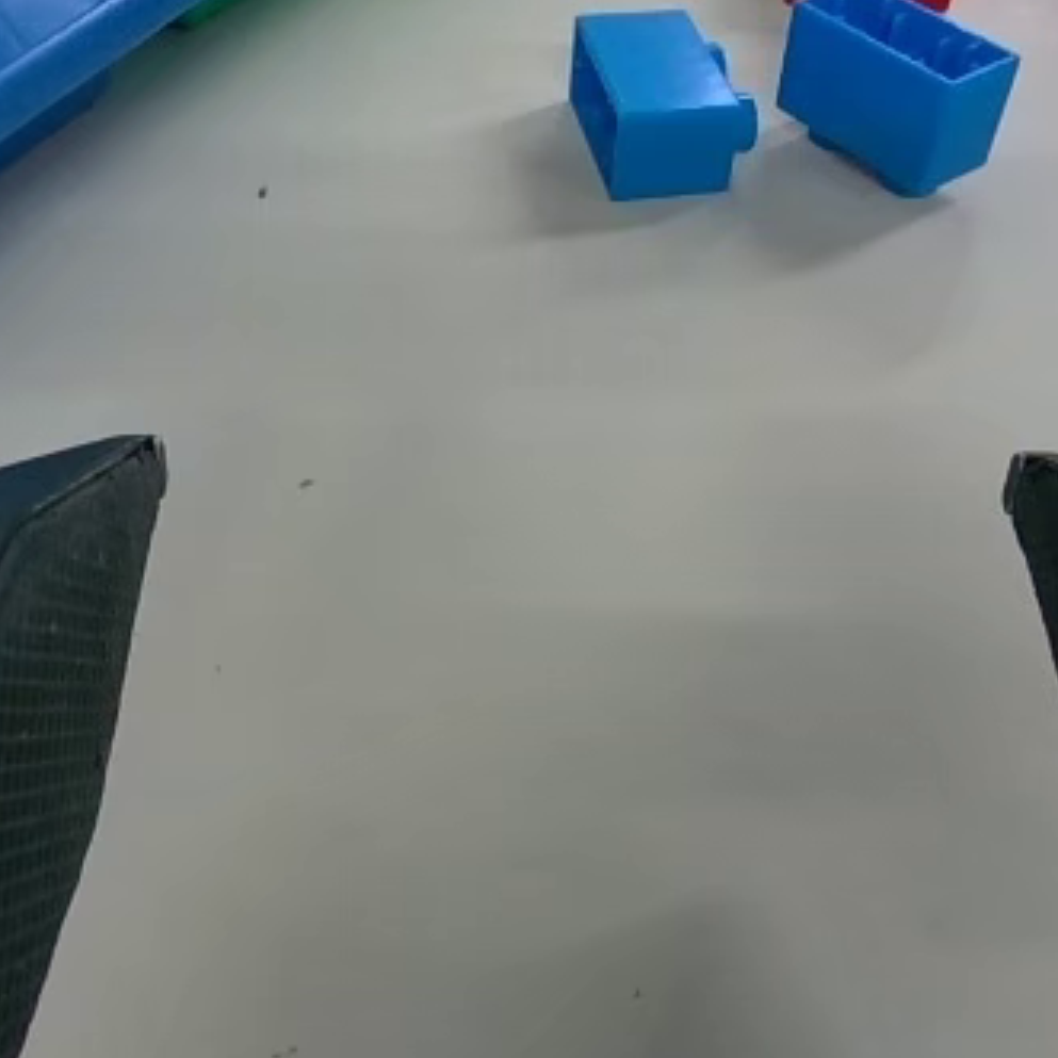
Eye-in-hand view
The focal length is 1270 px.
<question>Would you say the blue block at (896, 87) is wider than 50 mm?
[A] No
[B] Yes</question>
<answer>[A] No</answer>
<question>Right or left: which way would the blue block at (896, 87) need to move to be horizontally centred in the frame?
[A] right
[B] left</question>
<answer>[B] left</answer>
